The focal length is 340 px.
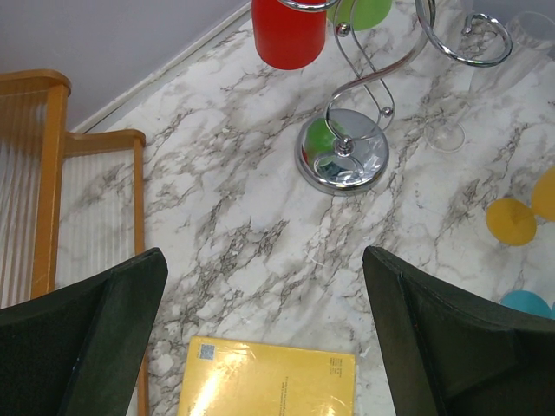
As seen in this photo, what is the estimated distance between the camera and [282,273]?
0.484m

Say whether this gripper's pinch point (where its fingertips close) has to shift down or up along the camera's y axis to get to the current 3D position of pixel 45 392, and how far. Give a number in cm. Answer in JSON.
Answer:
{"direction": "down", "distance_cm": 2.0}

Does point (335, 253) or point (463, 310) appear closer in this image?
point (463, 310)

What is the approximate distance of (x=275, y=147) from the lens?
1.799ft

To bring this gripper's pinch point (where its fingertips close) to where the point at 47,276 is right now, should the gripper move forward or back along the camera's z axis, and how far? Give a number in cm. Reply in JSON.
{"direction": "forward", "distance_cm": 18.2}

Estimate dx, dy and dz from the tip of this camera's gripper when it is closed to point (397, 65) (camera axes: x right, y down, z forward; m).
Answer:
(0.128, -0.170, 0.199)

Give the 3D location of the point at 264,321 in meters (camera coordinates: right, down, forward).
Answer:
(-0.021, 0.148, 0.463)

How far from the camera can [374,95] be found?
58.1 centimetres

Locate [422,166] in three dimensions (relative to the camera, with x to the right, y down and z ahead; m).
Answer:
(0.226, -0.073, 0.538)

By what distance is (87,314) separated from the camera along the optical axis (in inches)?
3.46

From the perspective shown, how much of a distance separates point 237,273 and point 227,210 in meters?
0.097

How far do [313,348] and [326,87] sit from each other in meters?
0.423

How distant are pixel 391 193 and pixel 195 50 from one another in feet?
1.412

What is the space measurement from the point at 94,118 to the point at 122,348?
1.874 ft

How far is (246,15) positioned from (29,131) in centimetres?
42.6

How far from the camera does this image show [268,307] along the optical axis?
46.9 cm

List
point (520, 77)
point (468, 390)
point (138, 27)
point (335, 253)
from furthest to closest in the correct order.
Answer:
point (520, 77) → point (138, 27) → point (335, 253) → point (468, 390)

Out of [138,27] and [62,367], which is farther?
[138,27]

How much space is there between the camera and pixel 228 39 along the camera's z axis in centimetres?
62.3

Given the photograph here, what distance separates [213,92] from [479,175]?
1.503 feet

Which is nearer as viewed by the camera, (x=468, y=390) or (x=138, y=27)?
(x=468, y=390)

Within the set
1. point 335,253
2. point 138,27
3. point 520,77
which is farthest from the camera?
point 520,77

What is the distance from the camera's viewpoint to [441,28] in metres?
0.630

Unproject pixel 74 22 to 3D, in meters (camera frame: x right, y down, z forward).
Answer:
(-0.278, -0.257, 0.453)

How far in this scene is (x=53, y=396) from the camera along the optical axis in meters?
0.075

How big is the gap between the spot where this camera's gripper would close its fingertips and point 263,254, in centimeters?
34.6

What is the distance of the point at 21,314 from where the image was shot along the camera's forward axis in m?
0.077
